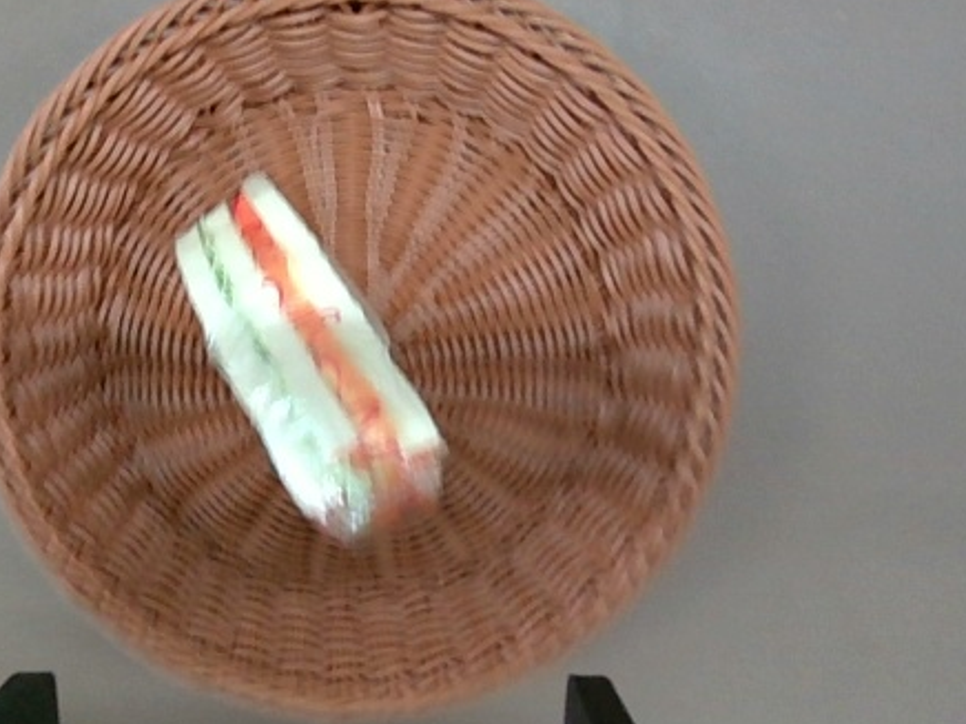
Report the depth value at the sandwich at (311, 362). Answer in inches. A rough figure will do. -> 11 in
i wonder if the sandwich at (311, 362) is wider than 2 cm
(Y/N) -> Y
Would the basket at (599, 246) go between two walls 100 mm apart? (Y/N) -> N
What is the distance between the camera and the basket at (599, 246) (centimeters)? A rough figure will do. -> 35 cm
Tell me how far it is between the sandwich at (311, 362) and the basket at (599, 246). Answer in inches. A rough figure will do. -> 6 in
